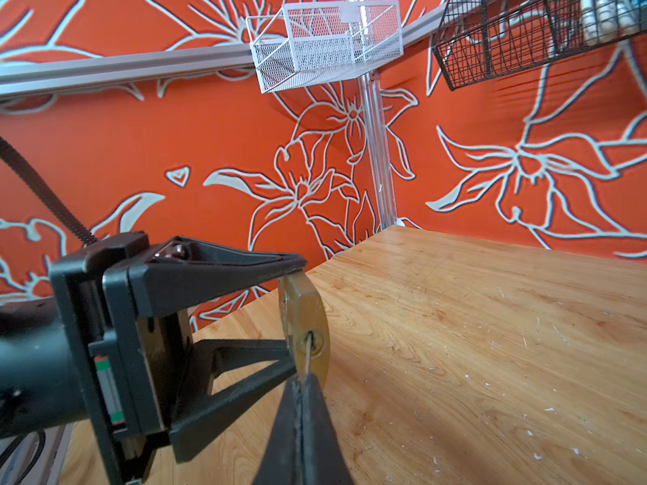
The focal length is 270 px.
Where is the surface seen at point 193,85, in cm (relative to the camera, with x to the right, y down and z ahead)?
(-23.5, -26.5, 46.4)

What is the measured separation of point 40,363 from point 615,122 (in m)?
0.622

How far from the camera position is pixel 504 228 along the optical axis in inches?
22.07

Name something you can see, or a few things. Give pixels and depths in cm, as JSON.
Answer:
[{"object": "key", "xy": [306, 357], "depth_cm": 12.7}]

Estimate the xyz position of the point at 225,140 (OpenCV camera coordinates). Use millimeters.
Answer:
(-193, -187, 511)

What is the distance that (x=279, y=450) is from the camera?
0.210 ft

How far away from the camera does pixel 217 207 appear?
1.714 feet

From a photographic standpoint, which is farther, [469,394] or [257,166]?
[257,166]

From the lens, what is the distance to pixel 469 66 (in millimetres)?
481

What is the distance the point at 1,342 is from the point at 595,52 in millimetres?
633

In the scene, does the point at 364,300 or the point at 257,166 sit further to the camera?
the point at 257,166

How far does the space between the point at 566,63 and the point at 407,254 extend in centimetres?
35.6

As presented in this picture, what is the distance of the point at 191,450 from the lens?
12.2 cm

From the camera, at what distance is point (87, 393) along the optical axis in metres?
0.103

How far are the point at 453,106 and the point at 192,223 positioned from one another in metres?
0.553

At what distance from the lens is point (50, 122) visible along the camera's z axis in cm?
36.4

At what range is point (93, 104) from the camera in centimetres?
38.9

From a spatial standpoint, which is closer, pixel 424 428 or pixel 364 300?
pixel 424 428
